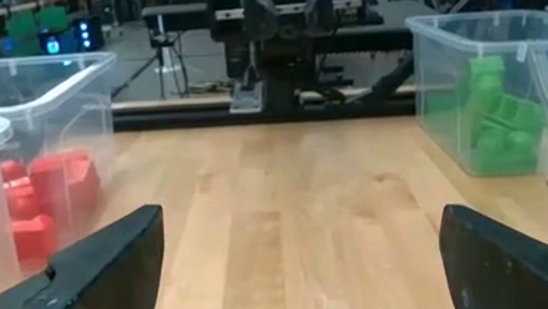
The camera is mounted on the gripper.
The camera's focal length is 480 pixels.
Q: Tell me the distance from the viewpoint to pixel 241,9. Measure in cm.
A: 57.3 centimetres
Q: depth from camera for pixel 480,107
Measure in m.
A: 0.510 metres
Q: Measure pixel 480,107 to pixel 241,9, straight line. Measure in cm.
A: 29.0 centimetres
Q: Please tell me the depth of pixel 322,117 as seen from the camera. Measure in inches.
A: 29.4 inches
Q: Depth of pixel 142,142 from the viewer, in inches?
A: 27.2 inches
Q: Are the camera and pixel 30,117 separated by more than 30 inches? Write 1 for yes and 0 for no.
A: 0
